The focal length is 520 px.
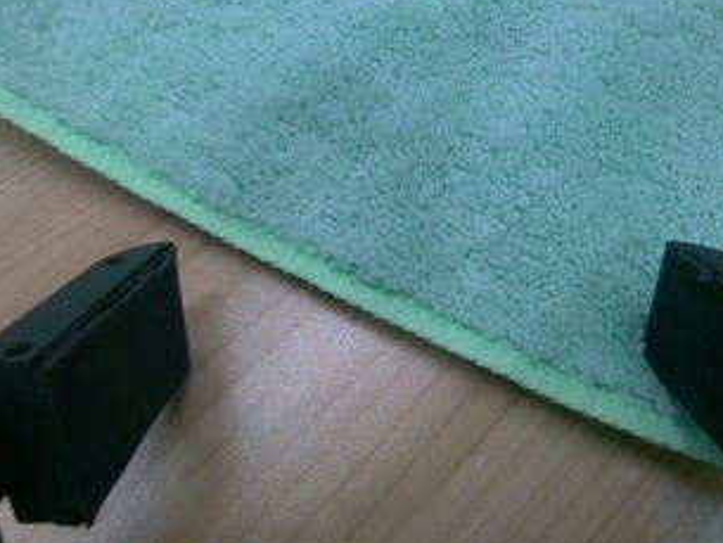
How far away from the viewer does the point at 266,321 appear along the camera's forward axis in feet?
0.34

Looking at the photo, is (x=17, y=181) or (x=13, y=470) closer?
(x=13, y=470)

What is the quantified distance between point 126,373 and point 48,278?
4.8 centimetres

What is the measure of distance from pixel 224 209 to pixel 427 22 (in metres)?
0.07

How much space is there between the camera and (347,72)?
119mm

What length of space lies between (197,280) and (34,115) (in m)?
0.06

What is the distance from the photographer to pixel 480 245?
9.4 centimetres

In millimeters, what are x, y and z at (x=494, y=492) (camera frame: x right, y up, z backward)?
(23, -39, -89)

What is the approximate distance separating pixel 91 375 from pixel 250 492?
0.04 meters

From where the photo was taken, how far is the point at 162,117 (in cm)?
11.7

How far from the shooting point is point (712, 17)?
117 mm

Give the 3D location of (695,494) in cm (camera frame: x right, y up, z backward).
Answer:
(5.9, -3.9, -8.7)

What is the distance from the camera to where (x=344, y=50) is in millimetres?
121

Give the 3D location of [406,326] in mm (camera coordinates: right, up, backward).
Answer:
(9, -11, -99)

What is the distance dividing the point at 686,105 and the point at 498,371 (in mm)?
70

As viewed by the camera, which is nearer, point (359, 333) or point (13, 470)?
point (13, 470)

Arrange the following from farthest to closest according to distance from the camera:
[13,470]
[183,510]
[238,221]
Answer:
[238,221] → [183,510] → [13,470]

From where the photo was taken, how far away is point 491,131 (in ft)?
0.35

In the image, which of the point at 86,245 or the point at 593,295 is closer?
the point at 593,295

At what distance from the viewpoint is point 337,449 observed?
92 millimetres

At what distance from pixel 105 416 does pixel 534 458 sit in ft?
0.23

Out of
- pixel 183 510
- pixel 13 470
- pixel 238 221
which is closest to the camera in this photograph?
pixel 13 470

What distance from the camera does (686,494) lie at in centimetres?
8.7
